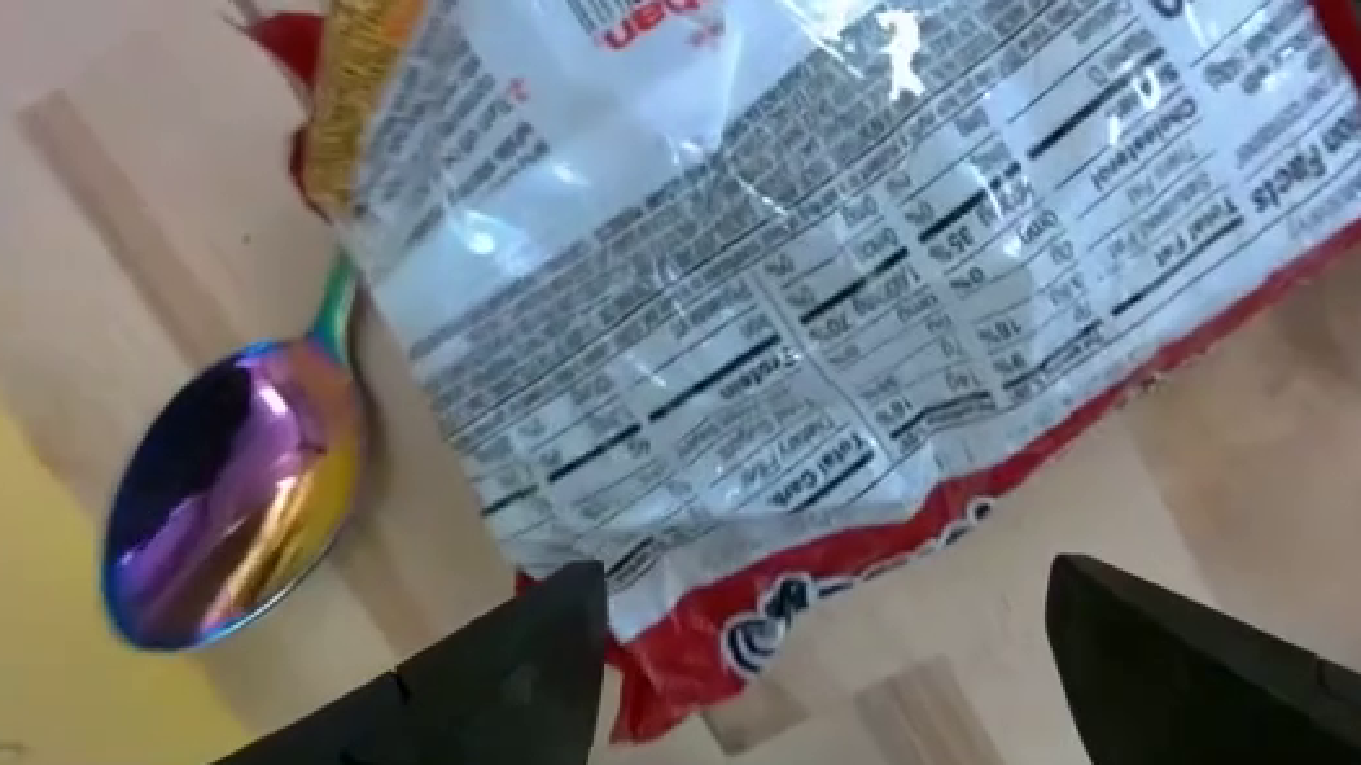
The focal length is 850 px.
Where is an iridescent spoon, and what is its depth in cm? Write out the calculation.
Pixel: (213, 519)
Opposite edges: (109, 616), (353, 372)
Size in pixels = √((353 - 109)² + (616 - 372)²) = 345 px
Real size ≈ 5.3 cm
Distance = focal length · real size / size in pixels = 850 · 5.3 / 345 = 13.1 cm
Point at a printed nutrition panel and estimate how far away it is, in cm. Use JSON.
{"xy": [846, 286], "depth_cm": 9.1}
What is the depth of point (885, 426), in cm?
9.8
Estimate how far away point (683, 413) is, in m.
0.10
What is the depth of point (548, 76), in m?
0.09
